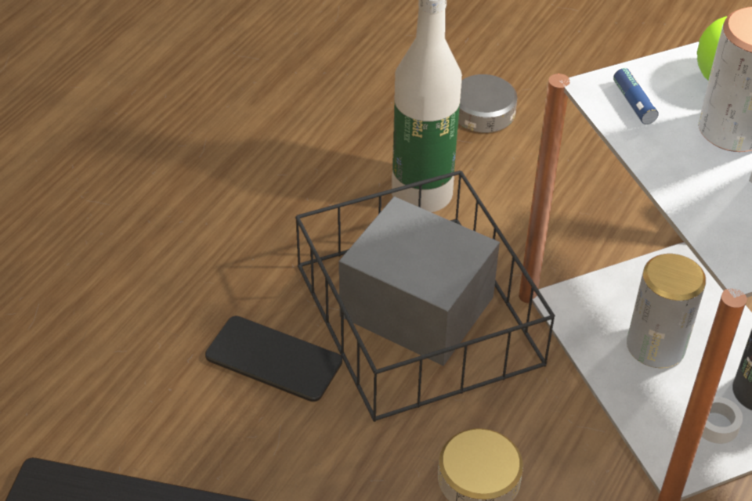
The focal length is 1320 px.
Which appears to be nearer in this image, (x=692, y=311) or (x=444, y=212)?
(x=692, y=311)

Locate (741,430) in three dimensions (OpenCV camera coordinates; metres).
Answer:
(0.386, 0.190, 1.397)

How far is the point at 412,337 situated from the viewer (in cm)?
145.3

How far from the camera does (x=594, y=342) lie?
147.5 cm

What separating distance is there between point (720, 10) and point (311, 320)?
0.819m

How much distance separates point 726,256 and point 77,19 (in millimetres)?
1085

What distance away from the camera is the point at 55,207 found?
1.618 metres

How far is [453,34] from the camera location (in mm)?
1861

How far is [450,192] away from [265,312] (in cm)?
28.5

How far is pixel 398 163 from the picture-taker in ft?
5.189

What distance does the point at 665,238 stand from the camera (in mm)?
1595

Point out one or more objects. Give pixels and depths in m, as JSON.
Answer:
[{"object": "battery", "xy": [635, 95], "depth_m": 1.253}, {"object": "can", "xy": [665, 310], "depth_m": 1.378}]

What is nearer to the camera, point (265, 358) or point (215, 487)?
point (215, 487)

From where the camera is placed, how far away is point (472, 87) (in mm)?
1729

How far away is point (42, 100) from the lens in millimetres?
1753

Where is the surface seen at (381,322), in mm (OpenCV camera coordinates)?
(6, 80, 1466)

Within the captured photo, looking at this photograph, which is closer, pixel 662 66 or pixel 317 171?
pixel 662 66

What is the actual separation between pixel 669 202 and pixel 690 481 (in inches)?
13.14
